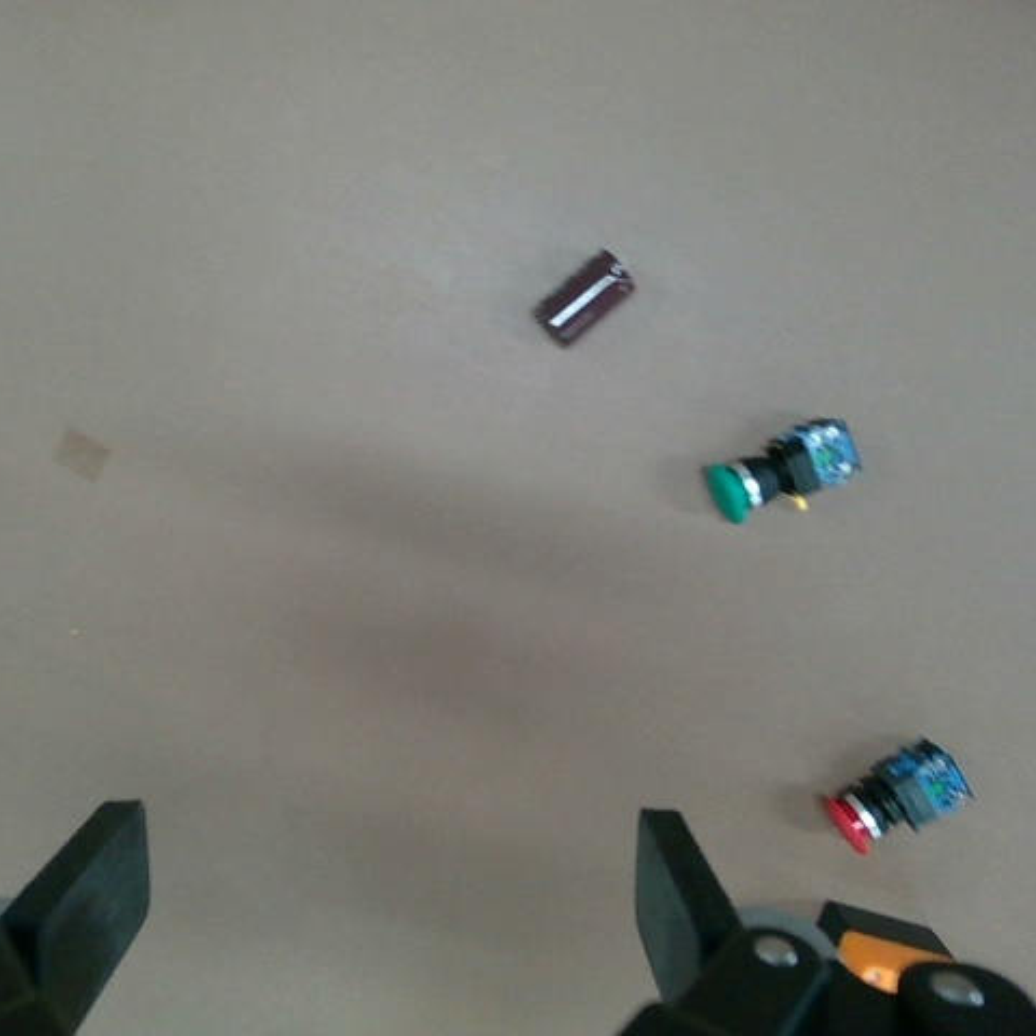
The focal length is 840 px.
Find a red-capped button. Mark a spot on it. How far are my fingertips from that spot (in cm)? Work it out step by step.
Where the fingertips would meet: pixel (399, 825), depth ≈ 16.4 cm
Red-capped button: pixel (892, 793), depth ≈ 51.4 cm
Ahead = object depth - fingertip depth = 51.4 - 16.4 = 35.0 cm
Right of the fingertips ≈ 28.2 cm
Down from the fingertips ≈ 10.9 cm
Total distance = √(ahead² + right² + down²) = √(35.0² + 28.2² + 10.9²) = 46.2 cm
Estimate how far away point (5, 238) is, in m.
0.497
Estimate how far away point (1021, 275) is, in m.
0.475
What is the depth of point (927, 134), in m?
0.464
